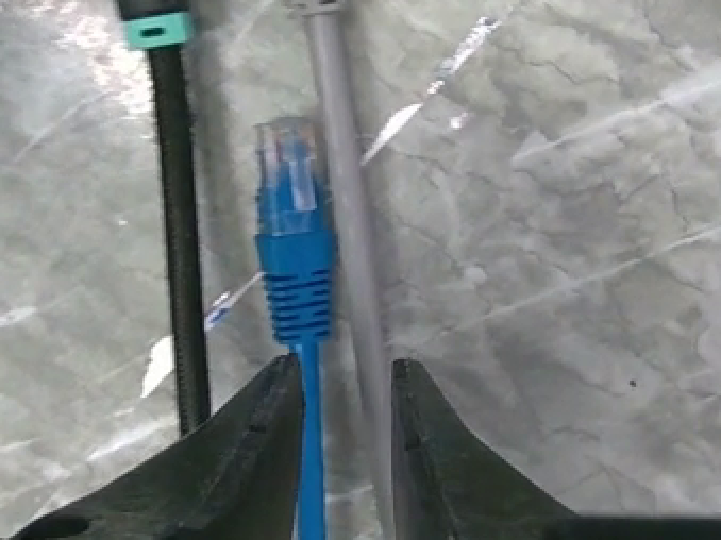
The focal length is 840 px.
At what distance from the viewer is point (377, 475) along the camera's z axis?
185 millimetres

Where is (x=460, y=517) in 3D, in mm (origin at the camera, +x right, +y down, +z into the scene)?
(10, 24, 79)

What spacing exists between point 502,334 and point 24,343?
0.10 m

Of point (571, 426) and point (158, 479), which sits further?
point (571, 426)

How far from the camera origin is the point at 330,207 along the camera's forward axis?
0.540ft

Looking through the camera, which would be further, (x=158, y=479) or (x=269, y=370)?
(x=269, y=370)

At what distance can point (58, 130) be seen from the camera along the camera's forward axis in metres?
0.17

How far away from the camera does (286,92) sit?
0.538 feet

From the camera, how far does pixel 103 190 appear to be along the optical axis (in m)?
0.17

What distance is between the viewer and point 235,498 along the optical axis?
0.282ft

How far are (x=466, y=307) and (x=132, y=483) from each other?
0.320 feet

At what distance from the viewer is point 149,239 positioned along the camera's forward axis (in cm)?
17.5

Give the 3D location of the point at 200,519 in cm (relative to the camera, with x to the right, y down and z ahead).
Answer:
(-1.5, 2.4, 7.9)

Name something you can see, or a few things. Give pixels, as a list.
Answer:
- blue cable (300, 328)

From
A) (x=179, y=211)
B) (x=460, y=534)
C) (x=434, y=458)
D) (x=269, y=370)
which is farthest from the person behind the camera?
(x=179, y=211)

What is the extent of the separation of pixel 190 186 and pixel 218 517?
9.0 centimetres

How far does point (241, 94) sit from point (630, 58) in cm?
7.5

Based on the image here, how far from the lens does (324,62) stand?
152 mm
